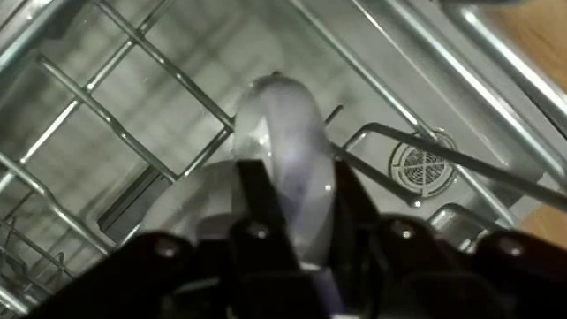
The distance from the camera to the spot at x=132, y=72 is 25.4 inches.
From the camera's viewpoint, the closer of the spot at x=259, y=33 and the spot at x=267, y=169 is the spot at x=267, y=169.
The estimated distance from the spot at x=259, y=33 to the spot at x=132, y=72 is 5.3 inches.
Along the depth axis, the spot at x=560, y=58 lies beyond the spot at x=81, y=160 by 13.5 inches.
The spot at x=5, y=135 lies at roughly 25.0 inches from the camera.
